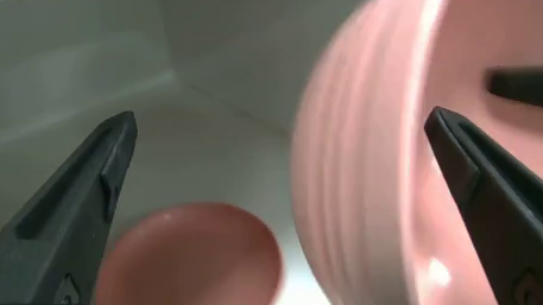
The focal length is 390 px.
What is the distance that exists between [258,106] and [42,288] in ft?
1.631

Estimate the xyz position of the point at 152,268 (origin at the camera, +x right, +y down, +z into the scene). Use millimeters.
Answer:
(-112, 109, 361)

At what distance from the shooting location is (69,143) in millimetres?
542

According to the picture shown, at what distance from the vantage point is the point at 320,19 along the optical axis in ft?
1.378

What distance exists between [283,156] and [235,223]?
16.4 centimetres

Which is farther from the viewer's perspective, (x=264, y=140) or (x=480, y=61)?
(x=264, y=140)

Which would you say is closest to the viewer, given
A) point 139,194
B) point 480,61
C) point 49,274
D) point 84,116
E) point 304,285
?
point 49,274

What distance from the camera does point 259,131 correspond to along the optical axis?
576 millimetres

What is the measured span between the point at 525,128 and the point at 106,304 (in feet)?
1.075

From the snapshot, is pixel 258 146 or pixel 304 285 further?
pixel 258 146

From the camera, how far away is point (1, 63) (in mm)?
487

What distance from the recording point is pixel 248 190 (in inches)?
18.62

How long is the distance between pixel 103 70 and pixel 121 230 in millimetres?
299

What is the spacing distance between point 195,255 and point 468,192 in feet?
1.012

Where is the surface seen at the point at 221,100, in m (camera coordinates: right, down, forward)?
(-0.080, -0.084, 0.618)

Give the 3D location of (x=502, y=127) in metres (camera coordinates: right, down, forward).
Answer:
(0.103, -0.011, 0.176)

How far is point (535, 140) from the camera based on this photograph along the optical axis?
172 mm

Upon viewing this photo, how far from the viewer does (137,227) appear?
15.15 inches

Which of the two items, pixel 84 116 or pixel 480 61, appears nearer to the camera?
pixel 480 61

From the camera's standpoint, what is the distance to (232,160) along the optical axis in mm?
523

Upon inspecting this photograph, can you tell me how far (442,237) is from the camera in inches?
7.08

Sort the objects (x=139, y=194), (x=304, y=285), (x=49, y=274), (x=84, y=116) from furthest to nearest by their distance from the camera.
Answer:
1. (x=84, y=116)
2. (x=139, y=194)
3. (x=304, y=285)
4. (x=49, y=274)

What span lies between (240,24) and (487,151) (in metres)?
0.450
